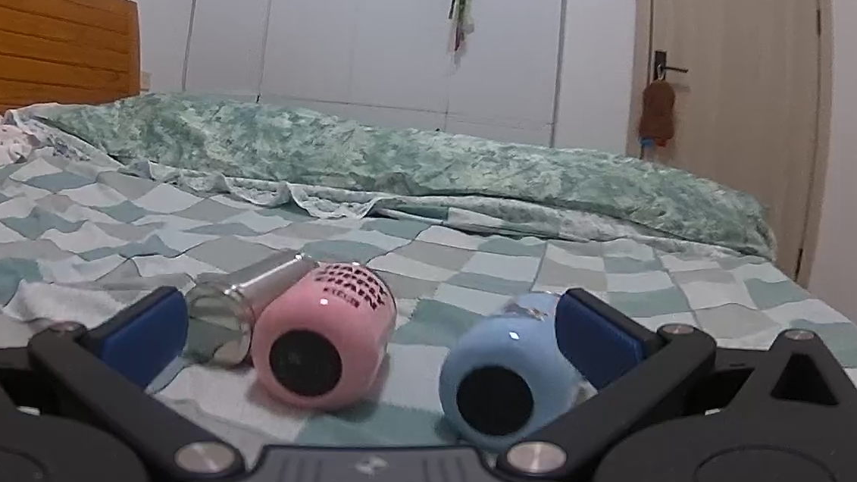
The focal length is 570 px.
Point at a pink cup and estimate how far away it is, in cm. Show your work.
Location: (319, 342)
Endpoints: (263, 313), (384, 354)
Apparent size = √((384 - 263)² + (354 - 313)²) = 128 px
Actual size ≈ 7.8 cm
Distance = focal length × actual size / apparent size = 570 × 7.8 / 128 = 34.7 cm
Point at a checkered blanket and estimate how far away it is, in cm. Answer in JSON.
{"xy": [75, 239], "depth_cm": 63.6}
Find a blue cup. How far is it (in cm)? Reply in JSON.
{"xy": [505, 380], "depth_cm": 28.7}
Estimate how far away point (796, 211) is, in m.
1.813
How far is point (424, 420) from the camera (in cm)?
31.9
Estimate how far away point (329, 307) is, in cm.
32.7
